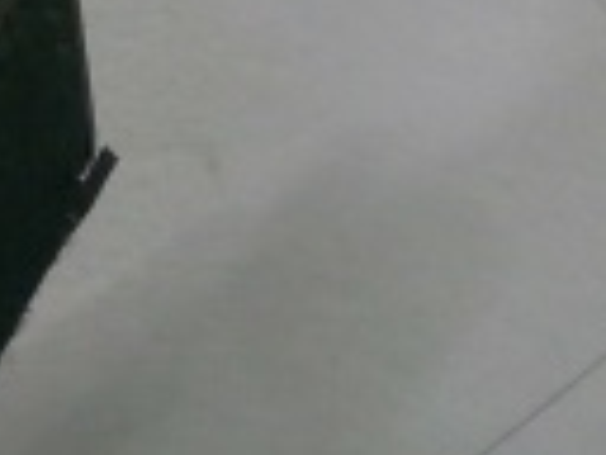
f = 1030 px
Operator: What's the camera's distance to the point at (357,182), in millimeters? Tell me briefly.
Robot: 137mm, roughly.
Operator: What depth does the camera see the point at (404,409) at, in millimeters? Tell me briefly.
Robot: Roughly 128mm.
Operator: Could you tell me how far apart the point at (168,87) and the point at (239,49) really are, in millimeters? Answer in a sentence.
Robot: My estimate is 11mm.
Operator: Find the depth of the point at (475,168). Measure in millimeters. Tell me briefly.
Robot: 138mm, roughly.
